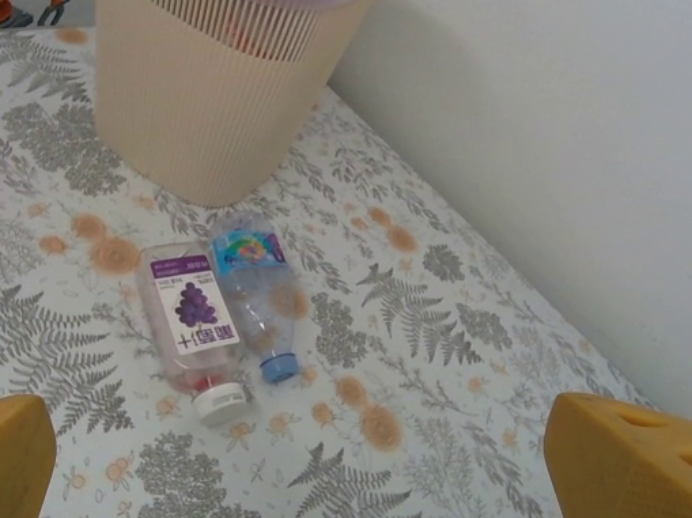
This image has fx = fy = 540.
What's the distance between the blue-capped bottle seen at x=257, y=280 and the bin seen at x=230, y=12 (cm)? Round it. 23 cm
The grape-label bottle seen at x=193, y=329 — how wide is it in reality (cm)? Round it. 6 cm
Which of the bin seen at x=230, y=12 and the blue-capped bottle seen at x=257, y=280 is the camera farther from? The blue-capped bottle
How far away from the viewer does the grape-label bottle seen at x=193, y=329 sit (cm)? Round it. 44 cm
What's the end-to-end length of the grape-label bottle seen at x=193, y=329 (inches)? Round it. 6 in
